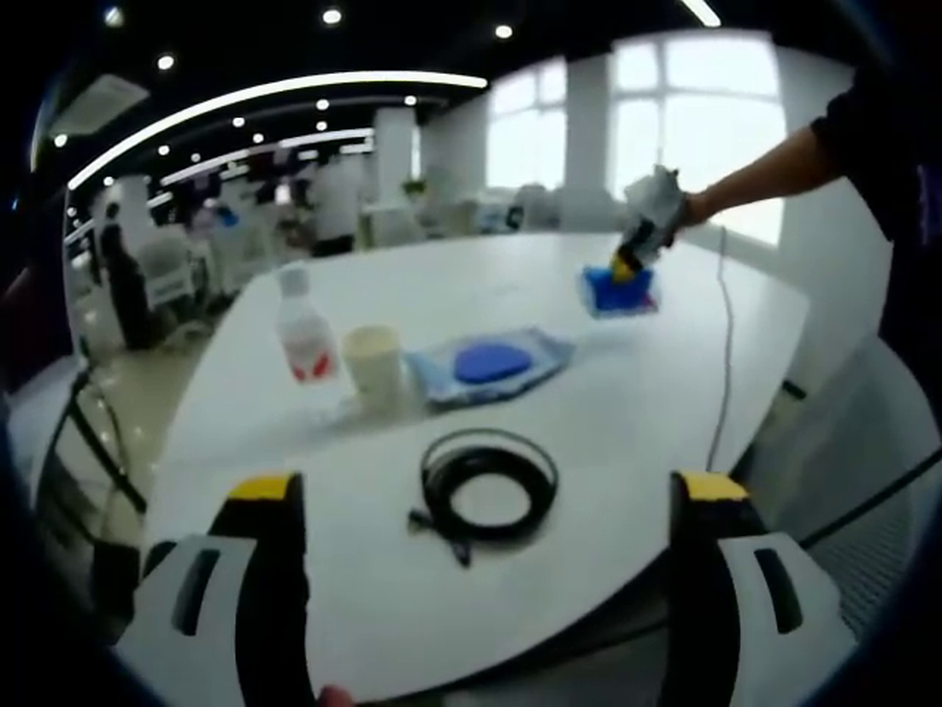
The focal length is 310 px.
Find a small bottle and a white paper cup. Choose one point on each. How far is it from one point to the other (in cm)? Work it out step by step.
Small bottle: at (305, 335), depth ≈ 26.4 cm
White paper cup: at (371, 346), depth ≈ 32.0 cm
Difference in the image plane ≈ 5.1 cm
Depth difference = 32.0 − 26.4 = 5.6 cm
Distance = √(difference in the image plane² + depth difference²) = √(5.1² + 5.6²) = 7.6 cm
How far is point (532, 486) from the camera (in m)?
0.251
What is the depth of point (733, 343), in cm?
49.6
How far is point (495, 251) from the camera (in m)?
1.065
